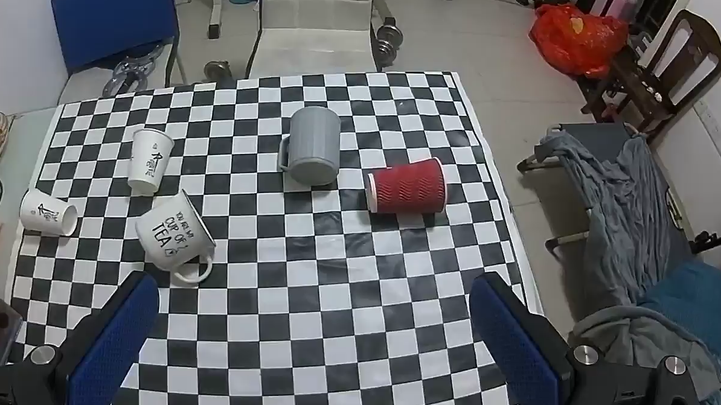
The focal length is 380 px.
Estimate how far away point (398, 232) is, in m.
0.635
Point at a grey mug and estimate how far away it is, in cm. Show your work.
Pixel: (308, 154)
Edge pixels: (308, 106), (308, 184)
Size in the image = 184 - 106 = 78 px
True size ≈ 13.9 cm
Distance = focal length * true size / size in the image = 380 * 13.9 / 78 = 67.7 cm
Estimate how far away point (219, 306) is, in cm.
55.3
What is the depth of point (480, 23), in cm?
235.3
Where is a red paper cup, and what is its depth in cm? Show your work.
Pixel: (415, 186)
Edge pixels: (366, 199), (444, 183)
Size in the image = sqrt((444 - 366)^2 + (199 - 183)^2) = 80 px
True size ≈ 13.3 cm
Distance = focal length * true size / size in the image = 380 * 13.3 / 80 = 63.2 cm
